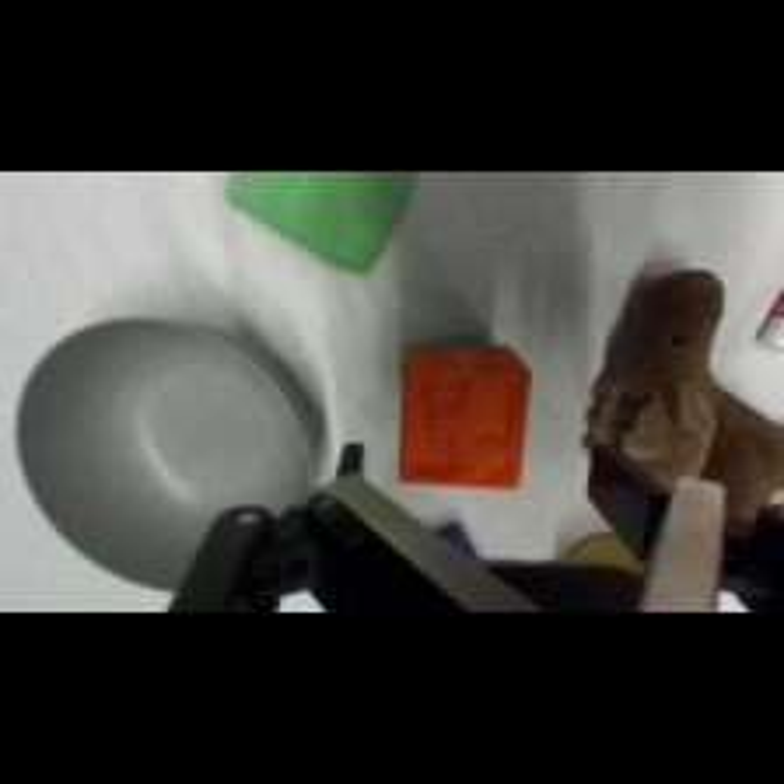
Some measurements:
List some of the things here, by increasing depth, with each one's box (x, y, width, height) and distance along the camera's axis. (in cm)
1. brown stuffed animal: [588, 273, 196, 249], 23.1 cm
2. green block: [228, 172, 188, 101], 23.4 cm
3. yellow round object: [567, 536, 81, 42], 30.4 cm
4. gray bowl: [18, 322, 294, 270], 30.4 cm
5. blue block: [438, 525, 42, 35], 31.7 cm

